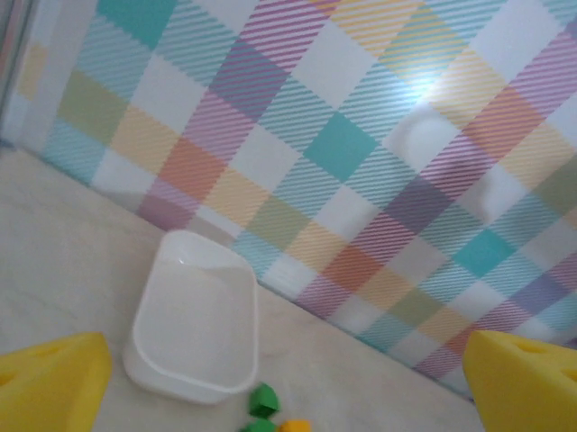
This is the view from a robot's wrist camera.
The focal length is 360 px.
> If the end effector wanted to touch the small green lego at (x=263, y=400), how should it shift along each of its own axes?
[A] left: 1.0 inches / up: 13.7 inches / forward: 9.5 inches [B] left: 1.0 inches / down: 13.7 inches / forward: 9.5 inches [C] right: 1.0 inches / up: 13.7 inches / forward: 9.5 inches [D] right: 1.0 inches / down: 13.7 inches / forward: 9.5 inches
B
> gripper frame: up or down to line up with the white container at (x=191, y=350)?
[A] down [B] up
A
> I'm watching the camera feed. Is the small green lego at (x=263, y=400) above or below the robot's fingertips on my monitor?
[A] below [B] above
A
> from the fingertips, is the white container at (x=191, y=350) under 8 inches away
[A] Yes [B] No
B
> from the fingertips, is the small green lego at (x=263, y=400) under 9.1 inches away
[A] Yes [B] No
B
